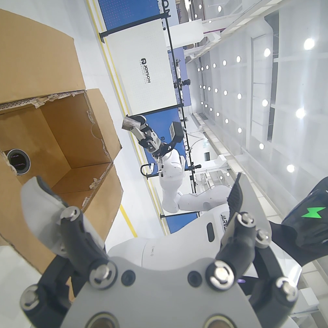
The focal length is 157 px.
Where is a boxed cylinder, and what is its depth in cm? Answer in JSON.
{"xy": [18, 161], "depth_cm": 28.5}
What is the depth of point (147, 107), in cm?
302.1
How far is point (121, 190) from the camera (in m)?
0.559
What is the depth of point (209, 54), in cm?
720.5
